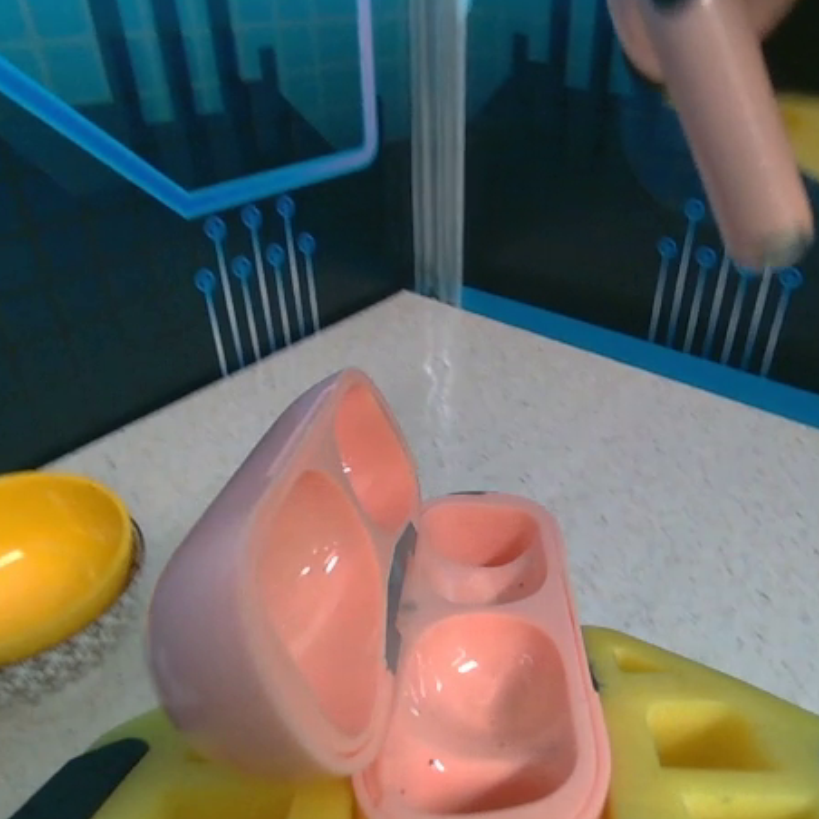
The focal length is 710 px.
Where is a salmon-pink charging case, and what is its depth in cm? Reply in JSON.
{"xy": [354, 627], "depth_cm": 6.7}
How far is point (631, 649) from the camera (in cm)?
8.0
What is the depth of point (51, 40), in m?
0.428
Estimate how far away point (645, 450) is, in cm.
53.1
